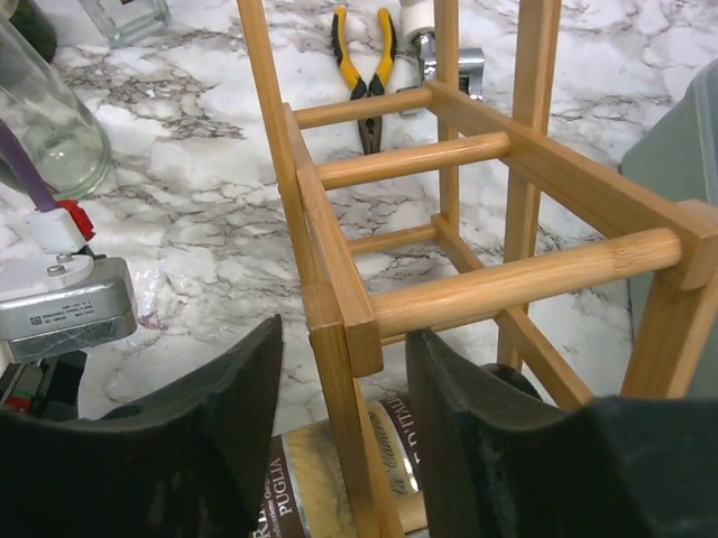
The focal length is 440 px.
Measuring horizontal pixel position from the image's left edge, is the dark label located at (x=281, y=520) nearer to that edge than the dark bottle located at (x=24, y=22)?
Answer:
no
Camera's-eye view: which sideways move, right or left, would carry the gripper clear of the dark bottle located at (x=24, y=22)?
Answer:
right
Cropping away the lower part of the picture bit by bit, which of the dark label located at (x=281, y=520) or the dark bottle located at (x=24, y=22) is the last to remain?
Answer:
the dark bottle
